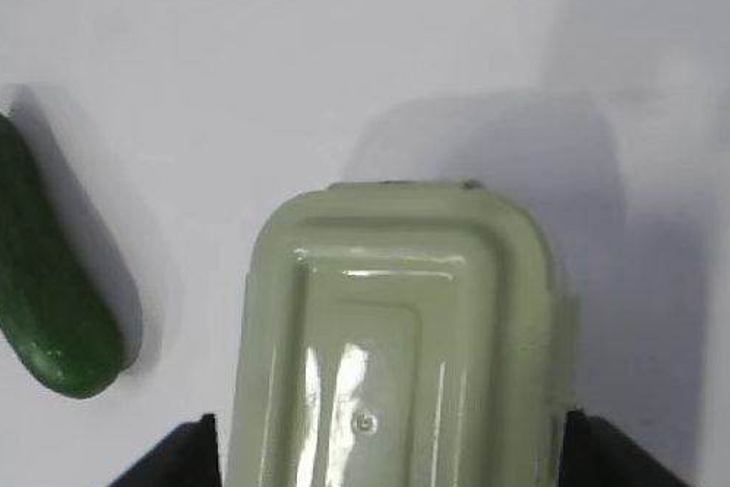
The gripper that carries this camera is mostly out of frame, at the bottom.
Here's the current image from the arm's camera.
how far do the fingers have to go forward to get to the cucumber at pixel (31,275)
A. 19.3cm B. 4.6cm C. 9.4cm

A

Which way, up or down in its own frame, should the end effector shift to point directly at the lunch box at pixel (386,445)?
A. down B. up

A

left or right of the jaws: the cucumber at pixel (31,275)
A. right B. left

B

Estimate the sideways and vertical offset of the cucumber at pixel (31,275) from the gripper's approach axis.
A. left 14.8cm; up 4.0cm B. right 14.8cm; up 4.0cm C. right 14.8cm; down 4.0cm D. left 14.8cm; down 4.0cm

D

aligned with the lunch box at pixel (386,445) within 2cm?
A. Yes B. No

B

